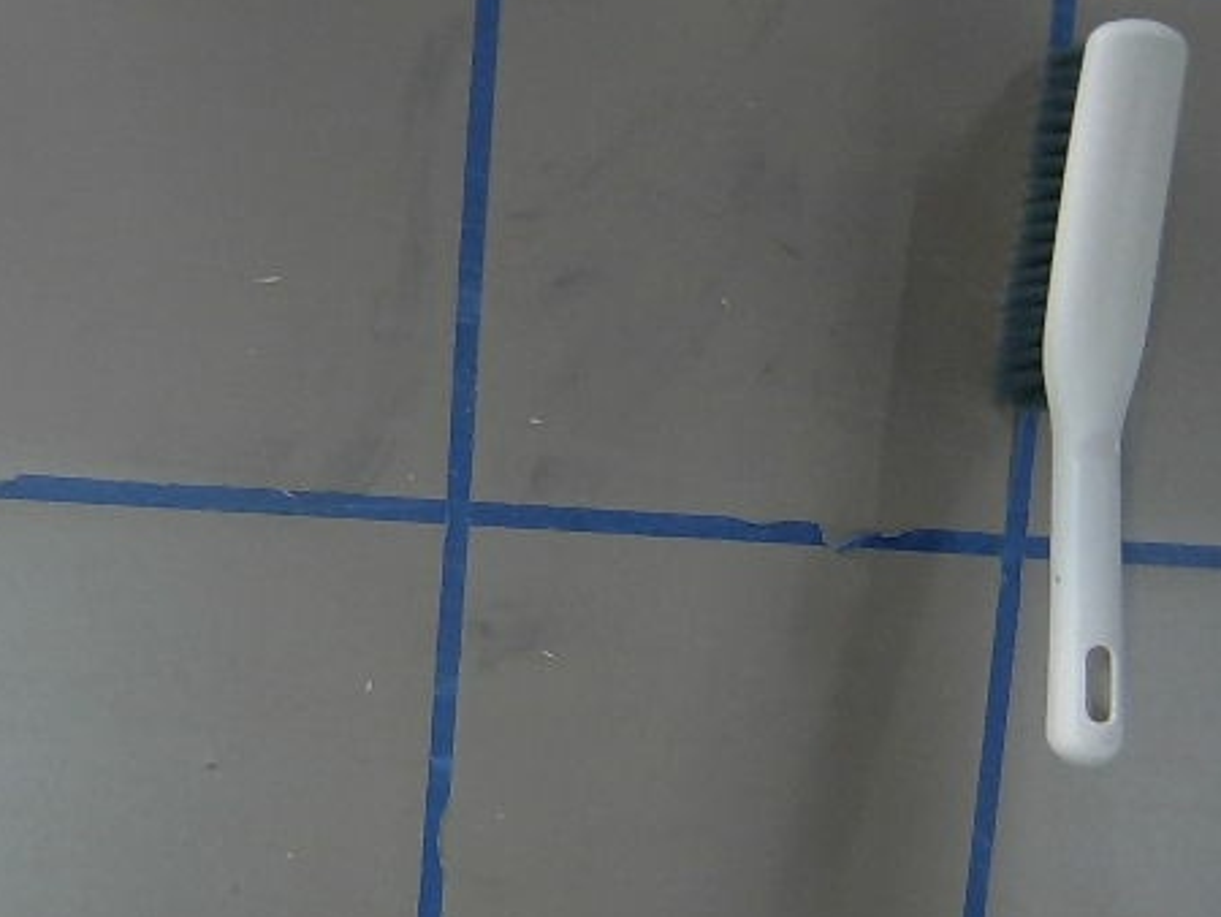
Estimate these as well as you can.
Measured along its longest side, the handle at column 1086, row 657 is about 0.119 m.
To grasp the handle at column 1086, row 657, the gripper must open about 0.024 m.
